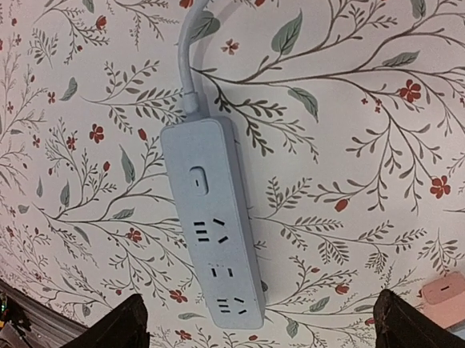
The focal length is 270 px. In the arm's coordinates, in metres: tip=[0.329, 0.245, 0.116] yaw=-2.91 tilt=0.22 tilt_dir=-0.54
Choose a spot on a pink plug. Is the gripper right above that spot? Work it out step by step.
Pink plug: pixel (445, 295)
Going straight down, the gripper lands at: (282, 202)
Gap right in the picture ~ 0.143 m
Gap up in the picture ~ -0.077 m
Picture right, in the arm's axes = (cos(yaw), sin(yaw)) = (cos(-2.91), sin(-2.91)) = (-0.973, -0.230)
Picture up, in the arm's axes = (-sin(yaw), cos(yaw)) = (0.230, -0.973)
Move = gap right * picture right + gap up * picture up = 0.143 * (-0.973, -0.230) + (-0.077) * (0.230, -0.973) = (-0.157, 0.042) m
Goal = tip + move = (0.329, 0.245) + (-0.157, 0.042) = (0.172, 0.287) m
Distance to move = sqrt((-0.157)**2 + 0.042**2) = 0.163 m
Lined up (within 0.02 m)? 0.163 >= 0.02, so no
